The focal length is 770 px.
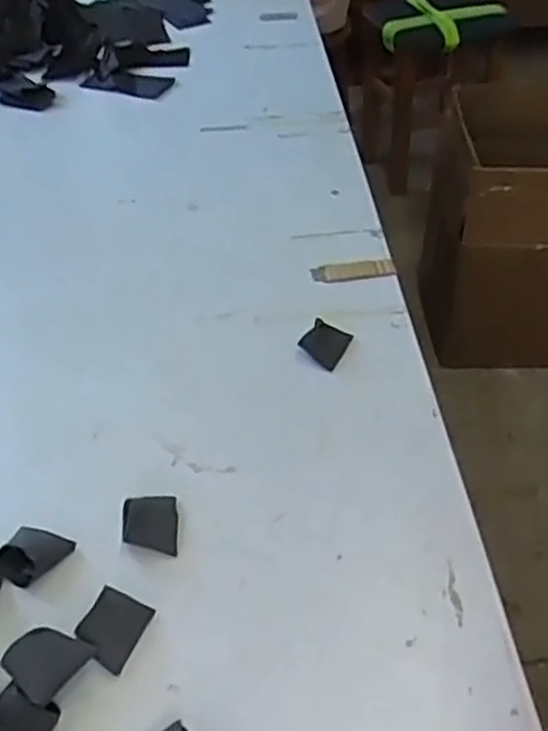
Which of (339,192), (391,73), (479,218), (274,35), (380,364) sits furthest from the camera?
(391,73)

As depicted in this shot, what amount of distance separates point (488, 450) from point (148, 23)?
1035mm

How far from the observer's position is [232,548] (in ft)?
1.687

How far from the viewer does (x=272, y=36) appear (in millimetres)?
1077

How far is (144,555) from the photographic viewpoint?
1.659ft

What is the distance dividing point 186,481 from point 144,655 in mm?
126

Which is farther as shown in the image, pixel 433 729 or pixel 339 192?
pixel 339 192

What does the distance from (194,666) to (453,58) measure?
200.1 cm

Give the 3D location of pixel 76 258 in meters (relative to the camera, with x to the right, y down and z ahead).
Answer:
(-0.189, -0.104, 0.749)

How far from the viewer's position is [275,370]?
2.044 ft

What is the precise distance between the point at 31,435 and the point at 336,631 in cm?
27.5

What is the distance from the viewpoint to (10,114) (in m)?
0.954

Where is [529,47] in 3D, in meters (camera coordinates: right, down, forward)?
(0.805, -1.005, 2.333)

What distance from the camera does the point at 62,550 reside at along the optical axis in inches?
20.21

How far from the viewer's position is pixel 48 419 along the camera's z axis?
0.606m

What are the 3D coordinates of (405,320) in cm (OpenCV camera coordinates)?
(11.5, -4.0, 65.8)

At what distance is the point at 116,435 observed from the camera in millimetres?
586

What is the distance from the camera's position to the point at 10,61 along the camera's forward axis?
1.026 m

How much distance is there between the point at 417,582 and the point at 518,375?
1286 millimetres

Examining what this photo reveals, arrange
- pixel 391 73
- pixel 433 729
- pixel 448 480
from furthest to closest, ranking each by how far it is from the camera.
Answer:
pixel 391 73 > pixel 448 480 > pixel 433 729

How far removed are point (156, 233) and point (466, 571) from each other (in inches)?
17.58

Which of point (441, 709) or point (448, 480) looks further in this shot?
point (448, 480)
